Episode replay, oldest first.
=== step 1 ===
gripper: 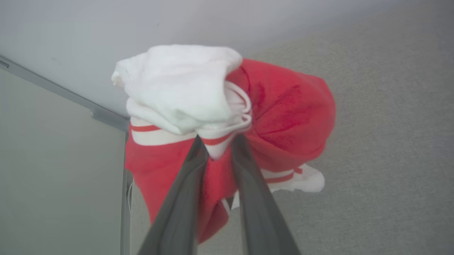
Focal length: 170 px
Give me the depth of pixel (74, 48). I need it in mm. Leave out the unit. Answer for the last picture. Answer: 429
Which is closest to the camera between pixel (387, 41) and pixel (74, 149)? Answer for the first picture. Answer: pixel (387, 41)
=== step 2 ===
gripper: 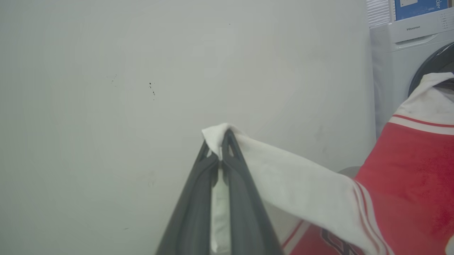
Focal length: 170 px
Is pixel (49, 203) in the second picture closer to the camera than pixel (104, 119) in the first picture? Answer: yep
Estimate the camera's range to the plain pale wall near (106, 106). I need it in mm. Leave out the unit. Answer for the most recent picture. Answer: 451
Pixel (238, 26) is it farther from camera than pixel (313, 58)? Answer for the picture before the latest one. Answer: yep
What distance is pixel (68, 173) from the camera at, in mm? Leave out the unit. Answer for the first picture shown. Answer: 503
